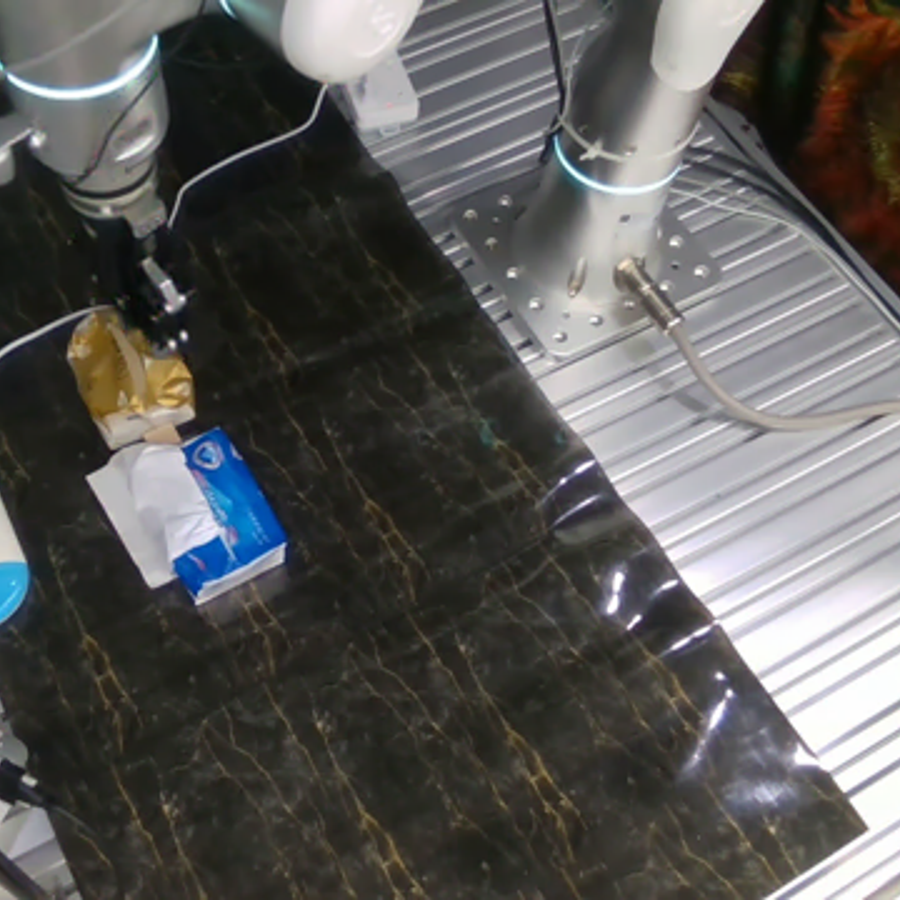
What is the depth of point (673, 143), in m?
1.05
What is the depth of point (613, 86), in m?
1.00
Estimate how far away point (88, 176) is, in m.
0.75
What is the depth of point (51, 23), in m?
0.64
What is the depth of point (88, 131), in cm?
71.8
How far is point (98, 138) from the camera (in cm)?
72.5
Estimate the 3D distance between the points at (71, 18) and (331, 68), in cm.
14.7
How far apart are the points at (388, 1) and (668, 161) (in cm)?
51.4
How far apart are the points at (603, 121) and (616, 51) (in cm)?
7.0
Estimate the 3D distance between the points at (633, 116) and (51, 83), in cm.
54.8
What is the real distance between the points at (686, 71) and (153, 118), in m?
0.48
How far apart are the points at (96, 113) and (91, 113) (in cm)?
0.3
